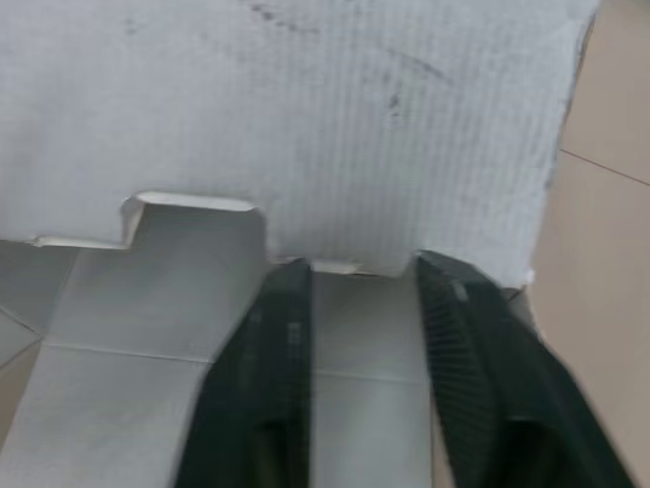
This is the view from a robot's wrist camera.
* **3D distance between the spot at [538, 149] and the spot at [74, 108] (millimeters):** 93
* **the spot at [294, 122] z-depth (millimeters):** 92
* **the spot at [538, 149] z-depth (millimeters):** 98
* **the spot at [74, 108] distance to camera (millimeters):** 90
* **the spot at [505, 162] observed depth (millimeters):** 98
* **d(the spot at [363, 408], the spot at [178, 299]) (millimeters):** 79
* **depth of the spot at [363, 408] (millimeters):** 162
* **camera range to the spot at [53, 329] (millimeters):** 174
